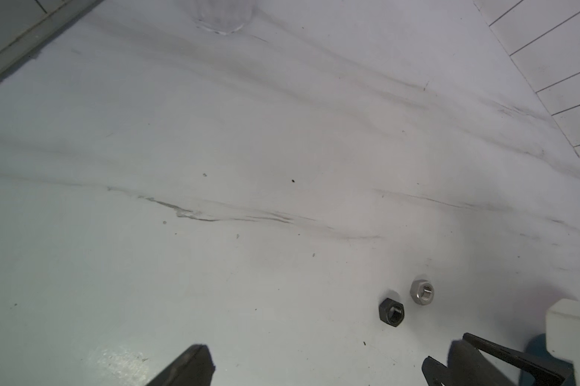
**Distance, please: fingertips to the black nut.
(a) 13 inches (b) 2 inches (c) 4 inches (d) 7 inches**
d

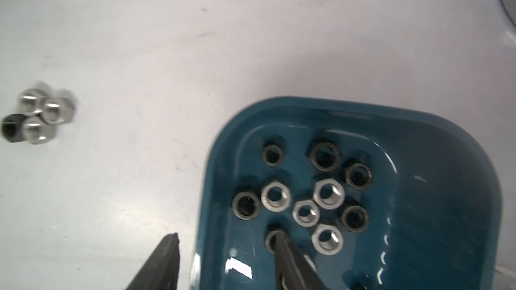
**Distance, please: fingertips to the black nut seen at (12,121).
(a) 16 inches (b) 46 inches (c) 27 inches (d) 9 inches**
d

